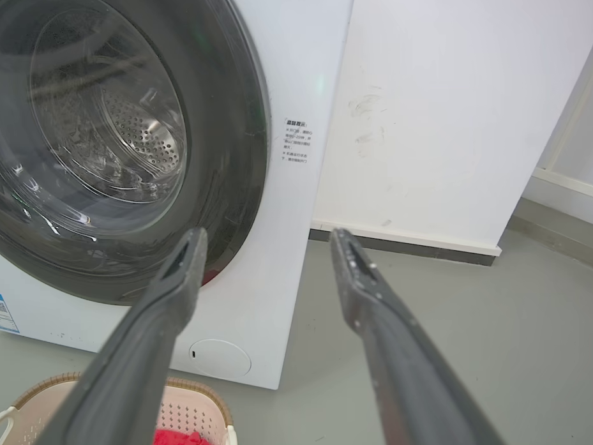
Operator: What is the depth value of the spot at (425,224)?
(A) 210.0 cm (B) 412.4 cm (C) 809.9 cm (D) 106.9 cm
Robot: (D) 106.9 cm
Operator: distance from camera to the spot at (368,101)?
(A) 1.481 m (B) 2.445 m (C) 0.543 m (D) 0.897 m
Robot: (D) 0.897 m
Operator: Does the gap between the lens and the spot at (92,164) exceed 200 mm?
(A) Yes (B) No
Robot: (A) Yes
